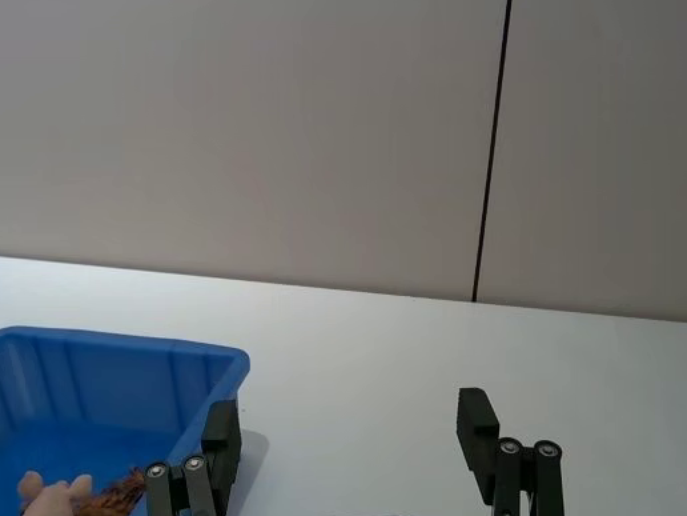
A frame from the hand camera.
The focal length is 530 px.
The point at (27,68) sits 54.4 cm from the camera.
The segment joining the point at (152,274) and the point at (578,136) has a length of 46.5 cm.
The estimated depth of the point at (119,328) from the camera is 48.8 cm.
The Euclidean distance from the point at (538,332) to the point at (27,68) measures 58.0 cm.
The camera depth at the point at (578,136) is 47.5 cm.
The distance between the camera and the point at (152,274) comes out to 59.8 cm.
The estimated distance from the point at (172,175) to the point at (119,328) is 17.6 cm.
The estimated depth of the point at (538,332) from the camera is 48.4 cm.
